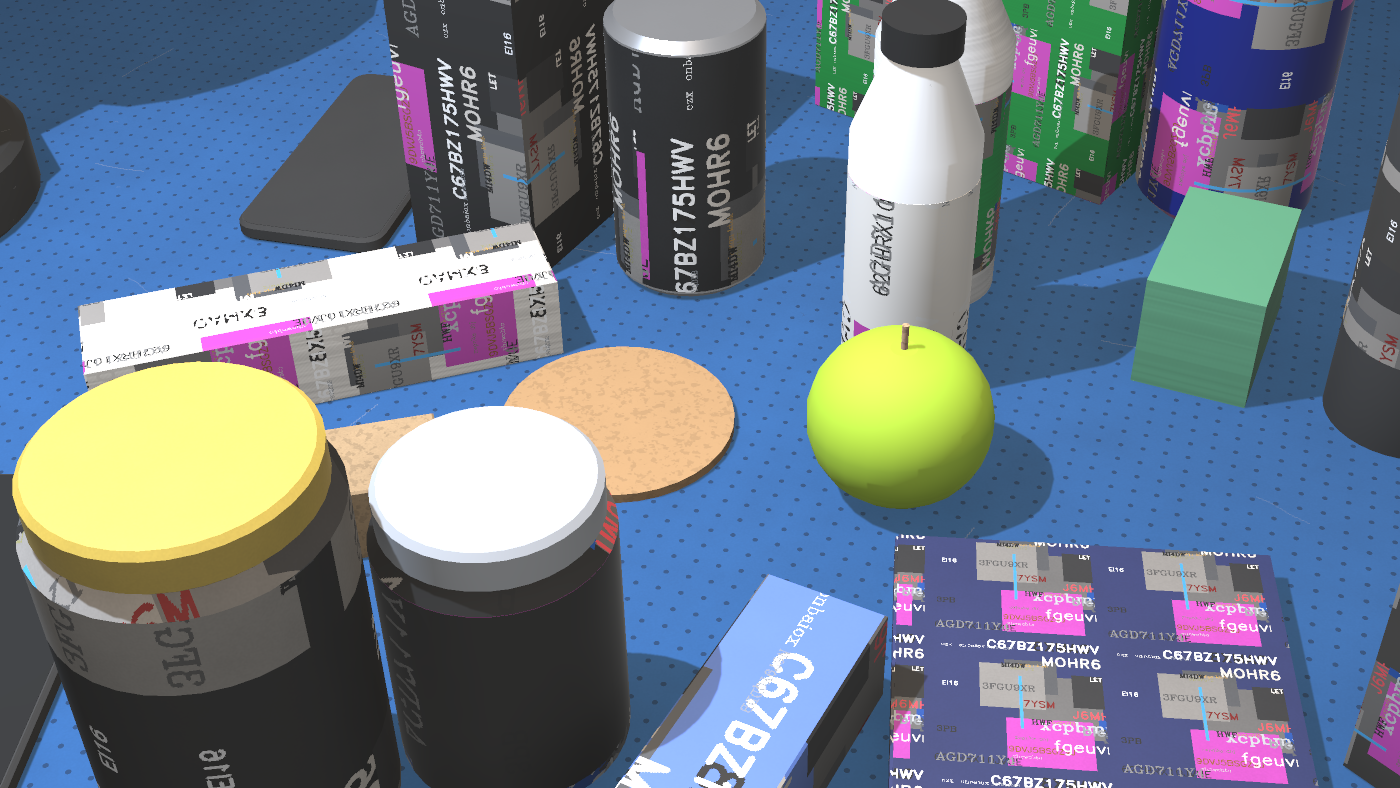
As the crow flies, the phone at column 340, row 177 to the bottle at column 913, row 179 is 313 mm.
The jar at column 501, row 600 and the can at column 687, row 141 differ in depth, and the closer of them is the jar.
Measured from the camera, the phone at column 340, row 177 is 845 mm away.
